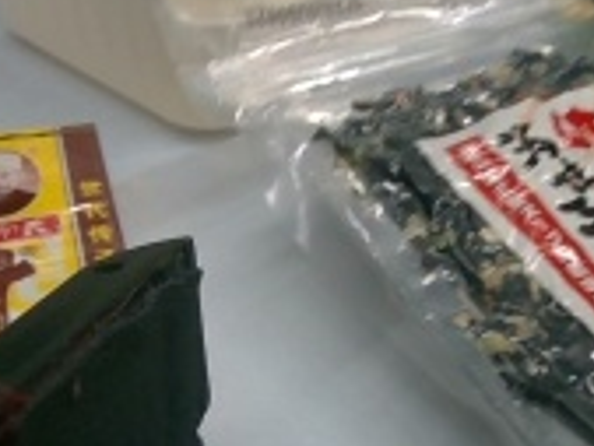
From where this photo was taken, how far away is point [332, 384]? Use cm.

21.7

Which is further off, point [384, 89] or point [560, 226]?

point [384, 89]

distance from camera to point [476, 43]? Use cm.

28.2

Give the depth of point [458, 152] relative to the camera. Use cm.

24.5

